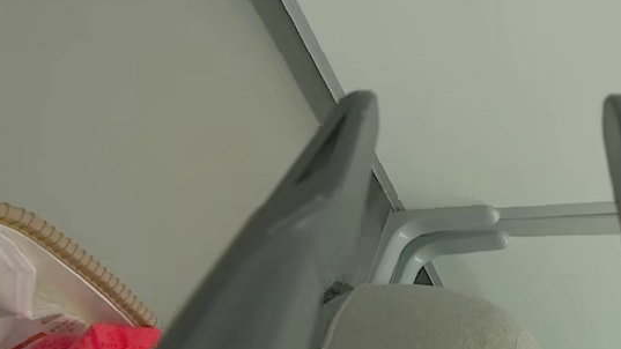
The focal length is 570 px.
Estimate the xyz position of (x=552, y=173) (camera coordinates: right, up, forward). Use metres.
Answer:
(0.372, -0.003, 0.832)

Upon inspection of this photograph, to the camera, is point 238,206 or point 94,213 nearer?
point 94,213

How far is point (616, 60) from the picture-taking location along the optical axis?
2.162ft

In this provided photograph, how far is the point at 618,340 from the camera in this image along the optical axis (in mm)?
1046

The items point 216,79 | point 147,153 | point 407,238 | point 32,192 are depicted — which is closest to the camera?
point 32,192

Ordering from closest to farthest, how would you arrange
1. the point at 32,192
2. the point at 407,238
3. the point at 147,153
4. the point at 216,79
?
1. the point at 32,192
2. the point at 147,153
3. the point at 216,79
4. the point at 407,238

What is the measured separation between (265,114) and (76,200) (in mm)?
317

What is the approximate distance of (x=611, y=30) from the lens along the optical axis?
0.64 m

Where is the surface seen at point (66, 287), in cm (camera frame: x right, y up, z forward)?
(-16.6, -7.8, 46.2)

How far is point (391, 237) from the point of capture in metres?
1.02

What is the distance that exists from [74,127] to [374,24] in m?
0.38

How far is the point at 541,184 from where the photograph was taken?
858 mm

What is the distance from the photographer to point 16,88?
59.4 cm

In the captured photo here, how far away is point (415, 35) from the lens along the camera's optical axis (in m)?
0.76

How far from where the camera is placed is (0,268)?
437 millimetres

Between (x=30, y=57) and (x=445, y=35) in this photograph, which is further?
(x=445, y=35)

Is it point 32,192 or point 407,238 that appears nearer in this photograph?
point 32,192

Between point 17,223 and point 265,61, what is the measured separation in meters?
0.54

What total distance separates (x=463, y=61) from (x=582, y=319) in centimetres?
61.7

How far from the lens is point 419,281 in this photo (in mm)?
1099

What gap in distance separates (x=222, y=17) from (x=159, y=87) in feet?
0.53

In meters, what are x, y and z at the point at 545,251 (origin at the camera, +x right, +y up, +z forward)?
(0.409, -0.142, 0.954)

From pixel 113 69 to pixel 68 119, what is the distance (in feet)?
0.26
